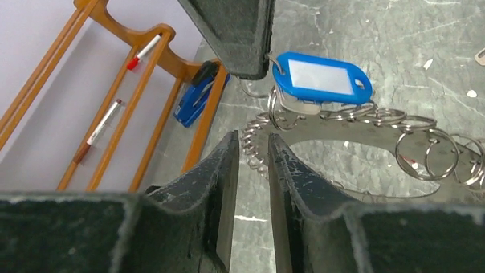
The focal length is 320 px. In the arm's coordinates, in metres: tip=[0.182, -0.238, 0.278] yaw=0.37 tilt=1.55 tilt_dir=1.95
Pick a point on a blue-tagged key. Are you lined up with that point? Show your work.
Blue-tagged key: at (318, 79)
Spot straight below the gripper: (421, 254)
Error right in the image ≈ 0.039 m (measured in the arm's xy plane; from this camera angle, the point appears left of the landing spot)
Error up in the image ≈ 0.011 m
Image right, in the arm's axes = (cos(yaw), sin(yaw)) = (cos(0.37), sin(0.37)) = (0.932, 0.362)
Image up, in the arm's axes = (-sin(yaw), cos(yaw)) = (-0.362, 0.932)
Move = error right × image right + error up × image up = 0.039 × (0.932, 0.362) + 0.011 × (-0.362, 0.932) = (0.032, 0.024) m
Target = tip + move = (0.182, -0.238) + (0.032, 0.024) = (0.214, -0.214) m
Length of the move = √(0.032² + 0.024²) = 0.040 m
Lined up (within 0.02 m)? 0.040 ≥ 0.02, so no
